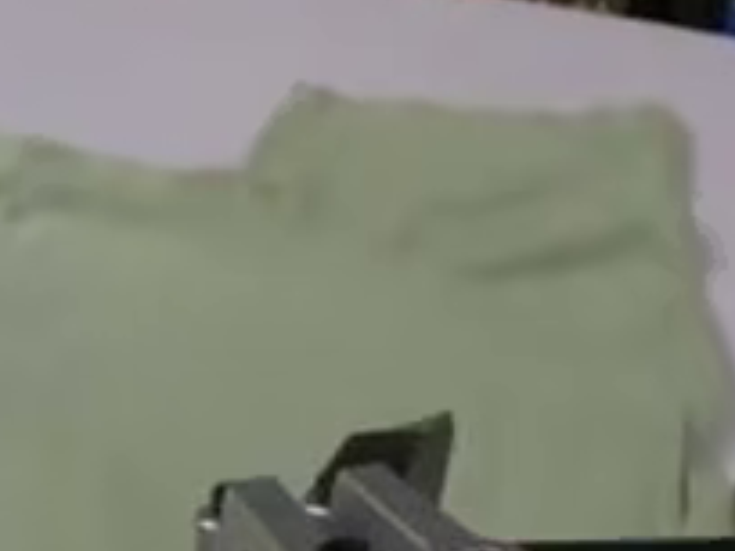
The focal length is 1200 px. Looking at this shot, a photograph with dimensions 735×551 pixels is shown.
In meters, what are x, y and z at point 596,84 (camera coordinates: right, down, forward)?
(0.106, -0.089, 0.550)

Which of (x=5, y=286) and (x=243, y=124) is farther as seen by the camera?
(x=243, y=124)

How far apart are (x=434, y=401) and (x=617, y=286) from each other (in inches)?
3.40

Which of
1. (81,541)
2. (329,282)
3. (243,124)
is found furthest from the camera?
(243,124)

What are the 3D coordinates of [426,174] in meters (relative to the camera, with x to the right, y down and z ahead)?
(0.025, -0.040, 0.489)

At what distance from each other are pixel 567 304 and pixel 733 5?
954 millimetres

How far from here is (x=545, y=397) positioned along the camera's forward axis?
381 millimetres

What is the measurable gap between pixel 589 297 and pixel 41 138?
0.232 m

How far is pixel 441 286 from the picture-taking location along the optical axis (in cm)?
42.9

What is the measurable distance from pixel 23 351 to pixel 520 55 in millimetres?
273

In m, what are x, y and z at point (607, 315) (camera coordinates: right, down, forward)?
(0.083, 0.014, 0.411)

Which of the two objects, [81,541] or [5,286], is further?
[5,286]

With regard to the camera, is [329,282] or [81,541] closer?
[81,541]

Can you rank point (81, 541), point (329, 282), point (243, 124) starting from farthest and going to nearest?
point (243, 124) → point (329, 282) → point (81, 541)

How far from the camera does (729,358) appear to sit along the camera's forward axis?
391 mm

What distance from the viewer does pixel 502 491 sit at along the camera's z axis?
1.148 feet

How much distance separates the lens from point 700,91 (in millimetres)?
547

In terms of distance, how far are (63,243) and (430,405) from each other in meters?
0.154

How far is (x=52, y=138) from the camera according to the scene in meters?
0.514

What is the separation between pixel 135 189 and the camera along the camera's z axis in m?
0.484

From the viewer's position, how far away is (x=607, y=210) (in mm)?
463

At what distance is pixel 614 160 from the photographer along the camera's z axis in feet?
1.616
